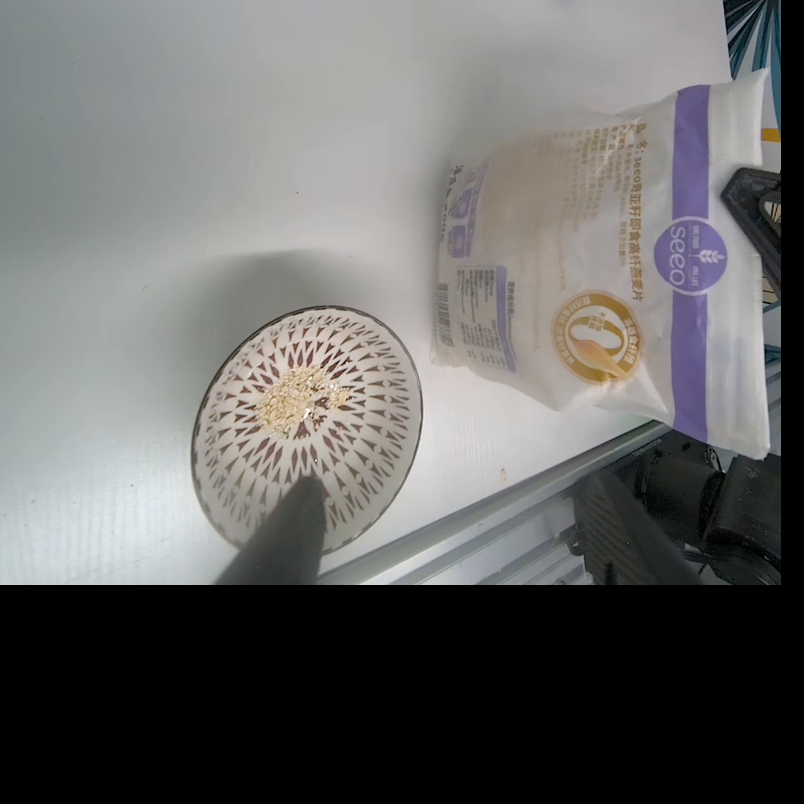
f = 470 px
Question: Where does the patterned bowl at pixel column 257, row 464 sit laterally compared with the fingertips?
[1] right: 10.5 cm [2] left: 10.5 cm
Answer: 2

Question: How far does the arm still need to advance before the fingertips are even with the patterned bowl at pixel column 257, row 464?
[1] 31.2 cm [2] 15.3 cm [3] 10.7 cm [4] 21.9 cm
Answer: 3

